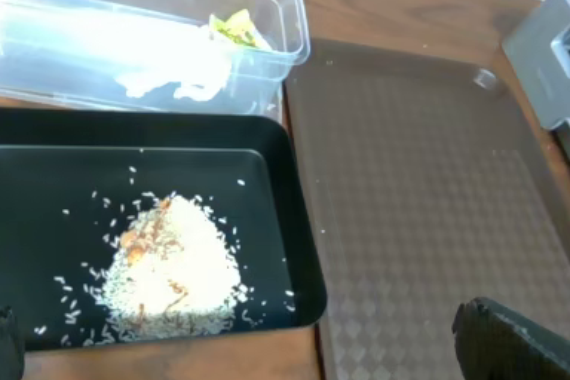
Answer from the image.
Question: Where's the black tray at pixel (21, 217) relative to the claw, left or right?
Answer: Left.

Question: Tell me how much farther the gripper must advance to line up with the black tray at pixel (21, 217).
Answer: 0.241 metres.

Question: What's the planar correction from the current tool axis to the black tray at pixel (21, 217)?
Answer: Left 0.165 metres, down 0.133 metres.

